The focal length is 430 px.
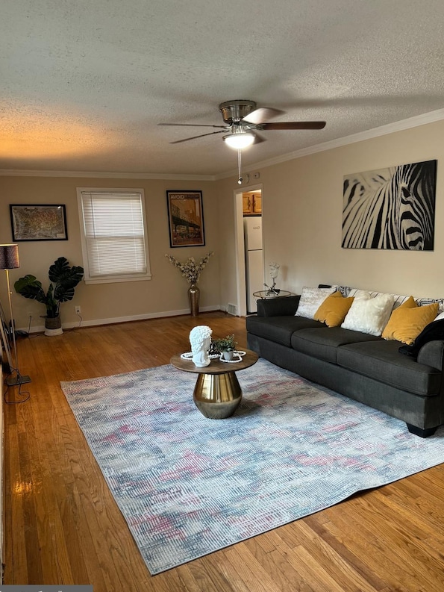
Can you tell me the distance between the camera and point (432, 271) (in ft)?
13.1

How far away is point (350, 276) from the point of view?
4.98 meters

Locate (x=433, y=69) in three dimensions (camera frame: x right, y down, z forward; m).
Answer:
(1.35, -1.44, 2.72)

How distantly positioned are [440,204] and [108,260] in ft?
16.4

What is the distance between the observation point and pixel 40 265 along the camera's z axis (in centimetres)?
656

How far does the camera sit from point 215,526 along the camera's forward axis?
2.16m

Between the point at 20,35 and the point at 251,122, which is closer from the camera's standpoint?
the point at 20,35

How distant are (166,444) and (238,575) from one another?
50.1 inches

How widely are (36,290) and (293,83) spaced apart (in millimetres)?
4901

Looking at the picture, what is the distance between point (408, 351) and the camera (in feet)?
10.4

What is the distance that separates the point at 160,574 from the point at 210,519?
1.33 ft

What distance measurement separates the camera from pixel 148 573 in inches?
73.9

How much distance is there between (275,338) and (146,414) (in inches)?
63.7

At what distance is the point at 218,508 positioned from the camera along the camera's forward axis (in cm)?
230

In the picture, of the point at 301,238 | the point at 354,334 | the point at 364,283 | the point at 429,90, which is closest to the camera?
the point at 429,90

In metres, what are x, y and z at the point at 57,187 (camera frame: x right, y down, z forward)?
(-2.50, -1.64, 6.56)

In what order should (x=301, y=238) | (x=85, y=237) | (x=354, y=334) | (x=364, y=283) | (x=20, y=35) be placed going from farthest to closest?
1. (x=85, y=237)
2. (x=301, y=238)
3. (x=364, y=283)
4. (x=354, y=334)
5. (x=20, y=35)

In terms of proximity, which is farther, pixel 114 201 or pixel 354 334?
pixel 114 201

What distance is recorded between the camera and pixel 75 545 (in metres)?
2.06

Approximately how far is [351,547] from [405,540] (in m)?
0.27

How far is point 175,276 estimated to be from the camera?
760cm

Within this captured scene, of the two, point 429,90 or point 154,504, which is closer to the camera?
point 154,504

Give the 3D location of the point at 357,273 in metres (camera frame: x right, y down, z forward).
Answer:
(1.55, -0.26, 4.88)
